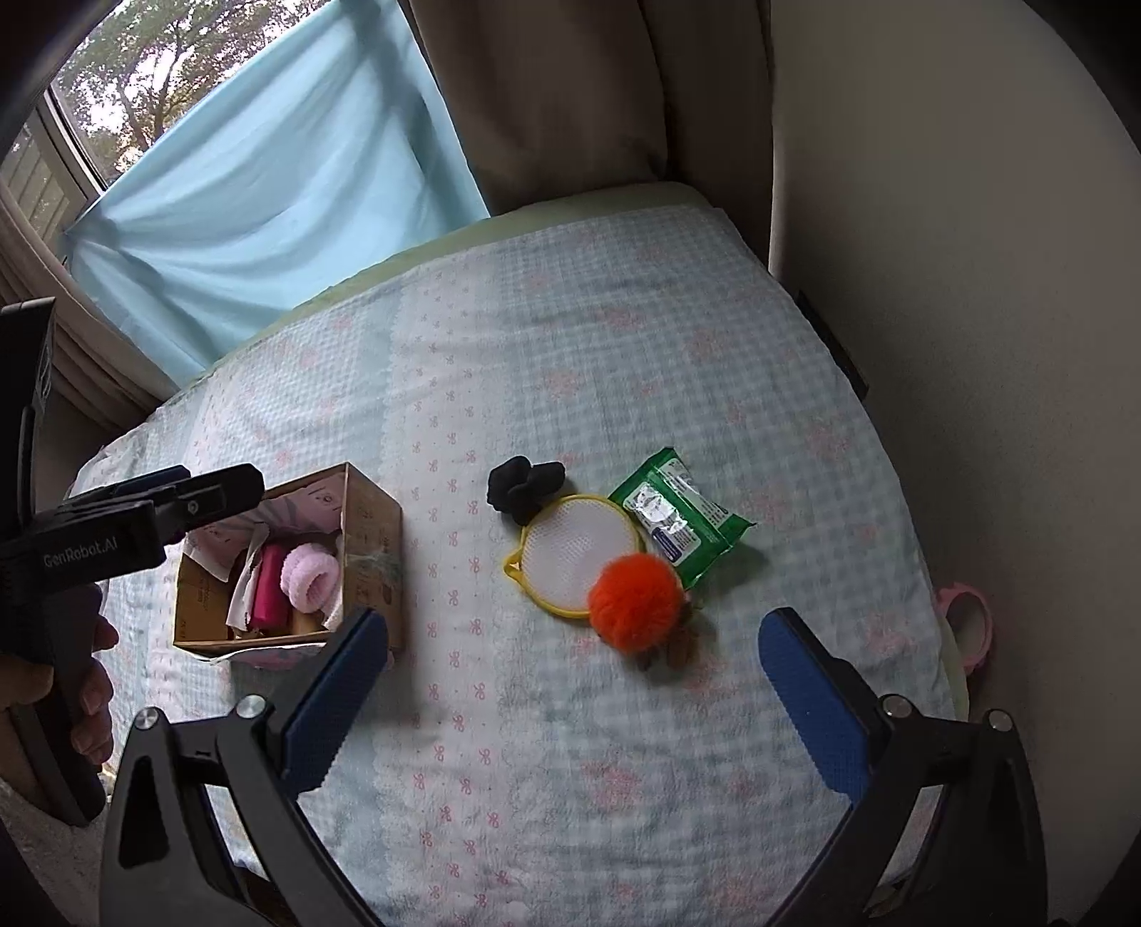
* **line length the black scrunchie seen at 525,485 to the magenta roll seen at 270,587 (cm):** 33.5
* **depth at the magenta roll (cm):** 41.6
* **3D dist the orange pom-pom seen at 635,596 to the pink scrunchie seen at 311,576 (cm):** 34.0
* **the green wipes pack camera range (cm):** 34.9
* **depth reading for the black scrunchie seen at 525,485 (cm):** 38.8
* **width of the black scrunchie seen at 525,485 in scene (cm):** 6.2
* **the orange pom-pom depth (cm):** 29.6
* **nearer the camera, the checked bedspread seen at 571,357 or the cardboard box:** cardboard box
